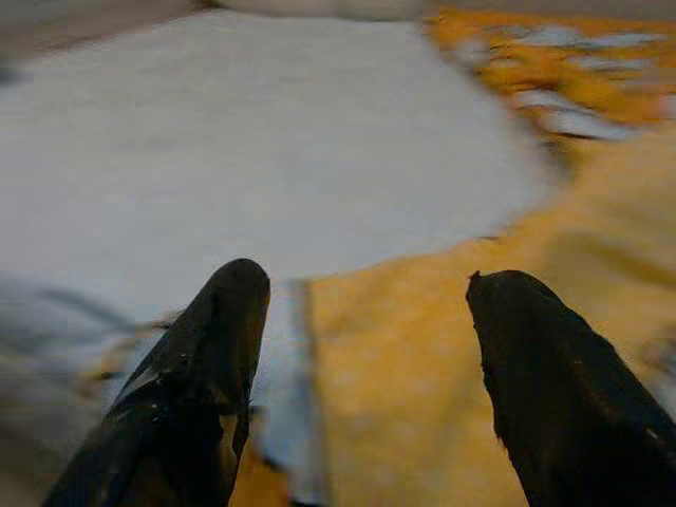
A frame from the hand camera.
Prompt: From this vantage point, how far off is pixel 333,184? I need it in mm. No need to be exact.
Response: ~497 mm

Prompt: Looking at this photo, would you say pixel 214,362 is nearer to the camera than pixel 527,263?
Response: yep

Prompt: Is pixel 342,155 farther from the camera than pixel 370,52, or is it the other way around?
Response: pixel 370,52

